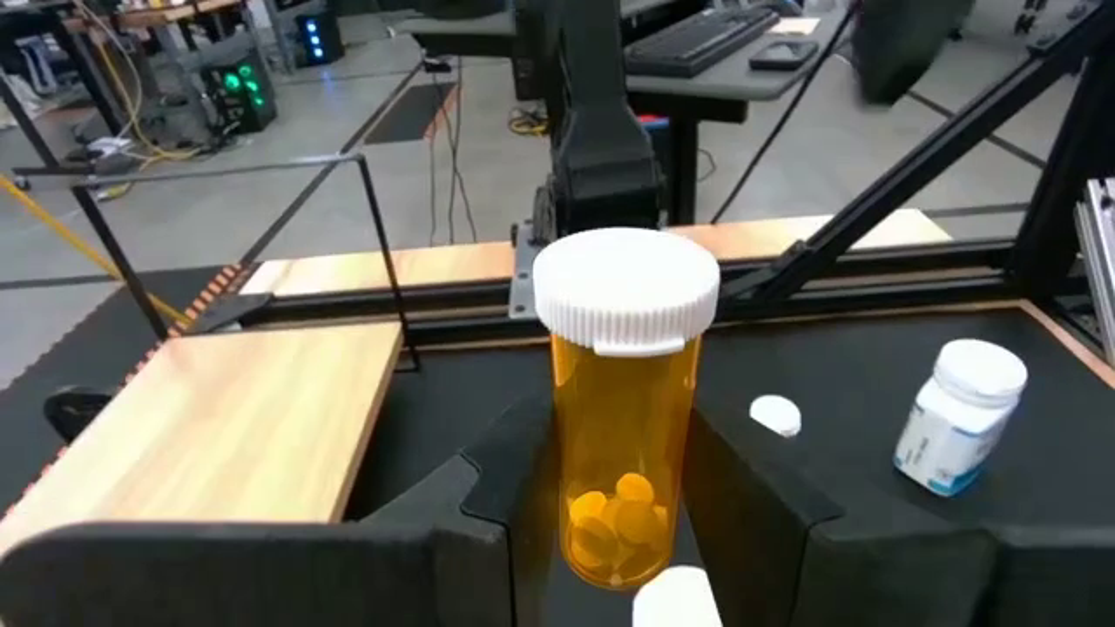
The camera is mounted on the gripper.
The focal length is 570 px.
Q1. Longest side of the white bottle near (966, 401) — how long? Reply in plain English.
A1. The actual length of the white bottle near (966, 401) is close to 3.5 in.

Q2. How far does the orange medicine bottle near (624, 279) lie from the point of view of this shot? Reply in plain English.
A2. The orange medicine bottle near (624, 279) lies at roughly 2.9 in from the camera.

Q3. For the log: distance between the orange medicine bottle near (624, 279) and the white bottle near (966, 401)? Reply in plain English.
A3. distance from the orange medicine bottle near (624, 279) to the white bottle near (966, 401) is roughly 12.2 in

